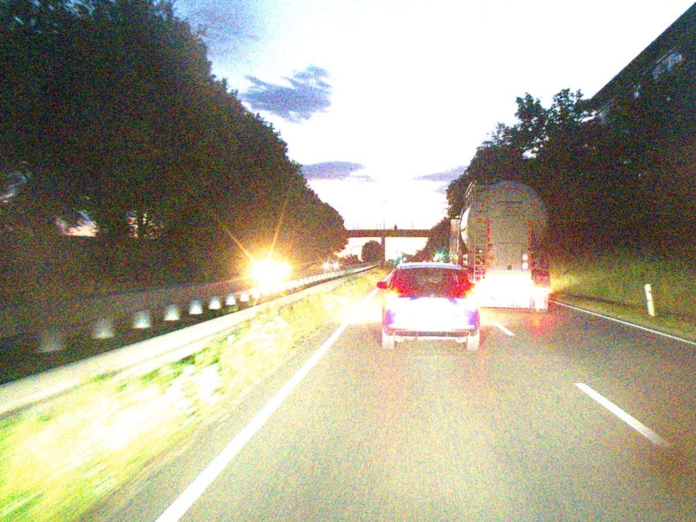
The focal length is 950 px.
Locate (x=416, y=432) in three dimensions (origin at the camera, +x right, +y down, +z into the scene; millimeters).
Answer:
(618, 1471, 8554)

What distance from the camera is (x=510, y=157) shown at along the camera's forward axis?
6516cm

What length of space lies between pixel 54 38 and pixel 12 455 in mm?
47502

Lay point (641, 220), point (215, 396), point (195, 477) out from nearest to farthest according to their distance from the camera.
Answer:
point (195, 477), point (215, 396), point (641, 220)

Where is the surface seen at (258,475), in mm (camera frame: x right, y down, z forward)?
(-633, 1459, 6851)

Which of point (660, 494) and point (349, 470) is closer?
point (660, 494)

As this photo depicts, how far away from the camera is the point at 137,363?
904cm

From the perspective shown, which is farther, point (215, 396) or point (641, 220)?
point (641, 220)

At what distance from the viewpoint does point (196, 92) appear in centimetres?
6018

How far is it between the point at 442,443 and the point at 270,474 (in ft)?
5.71

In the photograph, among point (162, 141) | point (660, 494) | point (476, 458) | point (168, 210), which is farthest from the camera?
point (168, 210)

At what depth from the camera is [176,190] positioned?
5729 centimetres

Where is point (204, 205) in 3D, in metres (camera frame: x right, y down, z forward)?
(-10.41, -3.85, 70.25)

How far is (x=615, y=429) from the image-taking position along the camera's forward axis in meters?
8.61

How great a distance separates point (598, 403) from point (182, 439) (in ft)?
15.2

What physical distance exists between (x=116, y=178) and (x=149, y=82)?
28.9 feet

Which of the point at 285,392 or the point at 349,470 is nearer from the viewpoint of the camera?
the point at 349,470

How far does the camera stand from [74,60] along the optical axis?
1677 inches

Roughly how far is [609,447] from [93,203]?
42458mm

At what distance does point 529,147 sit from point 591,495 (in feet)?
192

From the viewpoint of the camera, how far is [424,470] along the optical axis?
6995 millimetres

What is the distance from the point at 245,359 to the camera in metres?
11.5

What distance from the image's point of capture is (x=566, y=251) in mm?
62569
